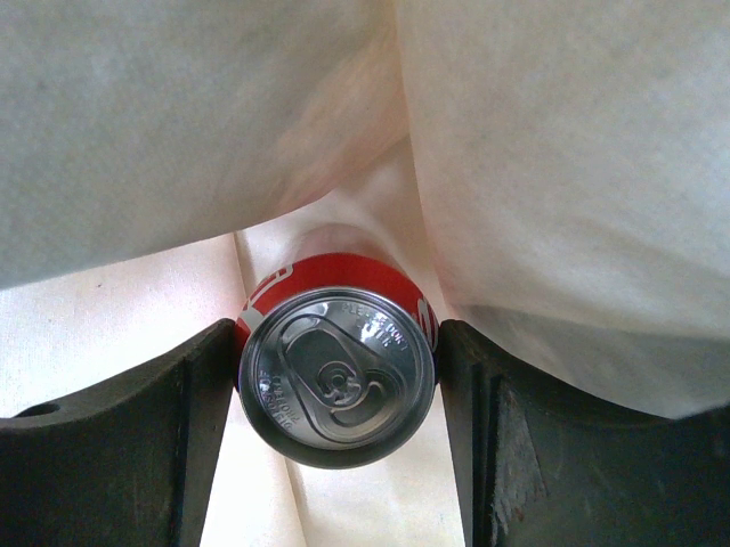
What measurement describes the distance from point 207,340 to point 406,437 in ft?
0.206

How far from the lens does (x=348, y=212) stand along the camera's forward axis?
0.673ft

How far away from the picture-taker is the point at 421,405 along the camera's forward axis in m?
0.128

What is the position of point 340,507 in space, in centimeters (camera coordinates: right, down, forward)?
(-1.4, 12.6, 24.5)

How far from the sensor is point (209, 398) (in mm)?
118

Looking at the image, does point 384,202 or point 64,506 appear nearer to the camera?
point 64,506

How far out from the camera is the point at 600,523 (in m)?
0.061

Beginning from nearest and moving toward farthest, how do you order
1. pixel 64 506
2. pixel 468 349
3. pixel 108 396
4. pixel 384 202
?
pixel 64 506
pixel 108 396
pixel 468 349
pixel 384 202

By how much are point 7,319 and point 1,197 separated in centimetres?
16.5

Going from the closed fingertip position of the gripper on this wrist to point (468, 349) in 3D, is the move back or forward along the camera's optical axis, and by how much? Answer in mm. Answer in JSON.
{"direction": "back", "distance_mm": 33}

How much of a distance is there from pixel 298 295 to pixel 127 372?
0.145 feet

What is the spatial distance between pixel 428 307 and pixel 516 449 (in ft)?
0.194

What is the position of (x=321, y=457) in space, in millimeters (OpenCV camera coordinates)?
(-13, 52, 130)

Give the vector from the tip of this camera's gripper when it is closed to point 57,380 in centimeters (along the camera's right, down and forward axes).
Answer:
(-14.8, 3.5, 7.5)

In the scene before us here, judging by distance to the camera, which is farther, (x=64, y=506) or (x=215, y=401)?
(x=215, y=401)

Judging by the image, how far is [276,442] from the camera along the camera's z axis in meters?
0.127

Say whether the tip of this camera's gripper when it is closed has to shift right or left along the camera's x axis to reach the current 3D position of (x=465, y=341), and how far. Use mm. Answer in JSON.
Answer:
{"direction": "right", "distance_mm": 35}

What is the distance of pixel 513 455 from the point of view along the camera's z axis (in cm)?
8.5

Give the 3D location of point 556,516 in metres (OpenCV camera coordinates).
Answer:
(0.030, 0.038, 0.071)

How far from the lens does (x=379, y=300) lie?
122mm

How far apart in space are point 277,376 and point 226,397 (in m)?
0.023

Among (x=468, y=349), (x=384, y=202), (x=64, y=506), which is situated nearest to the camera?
(x=64, y=506)

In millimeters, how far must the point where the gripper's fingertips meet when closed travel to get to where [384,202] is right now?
75

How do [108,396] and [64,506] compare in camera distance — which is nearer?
[64,506]

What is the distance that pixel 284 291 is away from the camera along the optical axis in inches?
4.87

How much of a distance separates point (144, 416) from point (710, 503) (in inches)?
3.29

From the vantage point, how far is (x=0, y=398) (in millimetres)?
223
